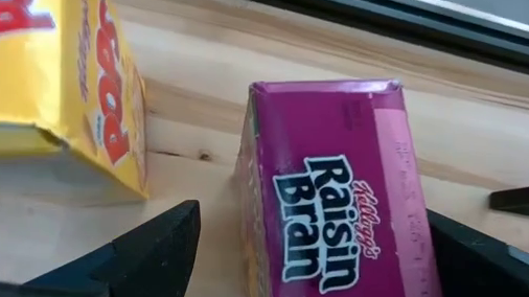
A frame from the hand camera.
Tell me how far the end effector's fingertips are from the yellow box near (39, 62). 8.2 cm
Say whether I should move up or down, in my camera's view, to point at the magenta-pink Raisin Bran cereal box near (341, 208). up
What is the distance between the camera and the magenta-pink Raisin Bran cereal box near (341, 208)? 7.6 cm
What side-to-side motion aligns the claw with the magenta-pink Raisin Bran cereal box near (341, 208)? 0.6 cm right
